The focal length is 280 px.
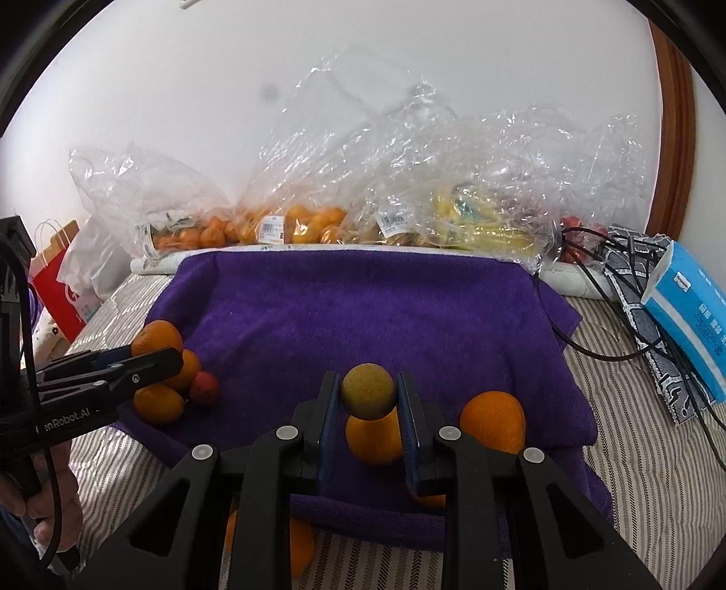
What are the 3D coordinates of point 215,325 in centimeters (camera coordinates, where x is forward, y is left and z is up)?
(23.9, 14.6, -1.6)

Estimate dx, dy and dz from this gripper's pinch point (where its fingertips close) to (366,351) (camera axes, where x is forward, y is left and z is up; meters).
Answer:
(0.074, 0.002, 0.005)

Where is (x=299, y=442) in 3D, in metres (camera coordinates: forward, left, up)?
(0.074, 0.020, -0.039)

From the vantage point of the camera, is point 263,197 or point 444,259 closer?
point 444,259

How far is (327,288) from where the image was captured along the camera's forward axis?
259mm

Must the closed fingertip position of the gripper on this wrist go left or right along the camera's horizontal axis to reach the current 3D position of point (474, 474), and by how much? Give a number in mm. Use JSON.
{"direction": "right", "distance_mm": 26}

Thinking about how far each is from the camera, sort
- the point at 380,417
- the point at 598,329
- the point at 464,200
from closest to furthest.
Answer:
the point at 380,417, the point at 598,329, the point at 464,200

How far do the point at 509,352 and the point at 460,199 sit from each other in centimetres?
16.3

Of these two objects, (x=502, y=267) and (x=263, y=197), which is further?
(x=263, y=197)

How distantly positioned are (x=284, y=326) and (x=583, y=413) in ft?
0.733

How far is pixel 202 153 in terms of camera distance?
14.34 inches

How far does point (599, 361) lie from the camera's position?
171mm

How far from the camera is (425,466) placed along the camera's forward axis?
0.068 meters

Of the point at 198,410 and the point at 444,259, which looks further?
the point at 444,259

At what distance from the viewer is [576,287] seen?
22.0cm

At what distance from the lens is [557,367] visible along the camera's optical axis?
0.438 feet

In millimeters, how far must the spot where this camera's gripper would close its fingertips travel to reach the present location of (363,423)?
21

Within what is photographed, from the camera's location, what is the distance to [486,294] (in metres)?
0.220

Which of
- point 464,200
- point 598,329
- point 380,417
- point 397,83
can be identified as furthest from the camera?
point 397,83

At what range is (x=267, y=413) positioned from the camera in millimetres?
167

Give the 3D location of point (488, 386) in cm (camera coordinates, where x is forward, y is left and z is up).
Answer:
(16.5, -7.8, -5.0)

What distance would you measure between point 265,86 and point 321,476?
45.7cm

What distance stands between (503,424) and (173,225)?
1.554ft

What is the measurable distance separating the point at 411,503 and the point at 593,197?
38.5 centimetres

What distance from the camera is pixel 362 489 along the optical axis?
127mm

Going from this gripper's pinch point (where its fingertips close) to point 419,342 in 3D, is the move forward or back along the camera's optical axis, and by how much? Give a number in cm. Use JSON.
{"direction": "forward", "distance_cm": 7.5}

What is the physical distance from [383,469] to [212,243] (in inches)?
14.98
